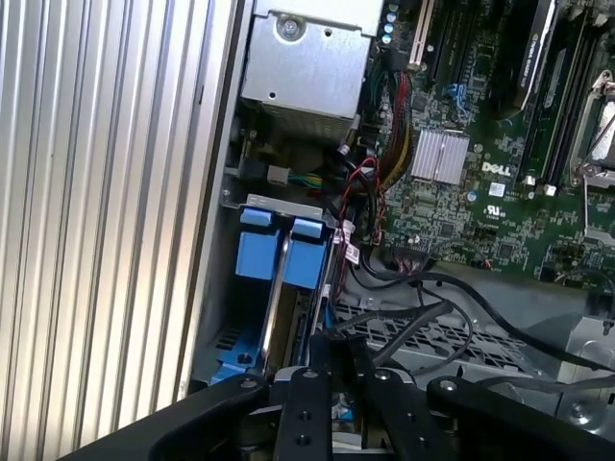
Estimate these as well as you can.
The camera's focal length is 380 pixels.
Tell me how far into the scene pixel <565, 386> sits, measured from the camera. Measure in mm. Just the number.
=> 253
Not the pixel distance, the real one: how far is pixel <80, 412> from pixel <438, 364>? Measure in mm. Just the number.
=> 371
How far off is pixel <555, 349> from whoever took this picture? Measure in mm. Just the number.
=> 288
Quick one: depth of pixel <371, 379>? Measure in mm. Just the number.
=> 106
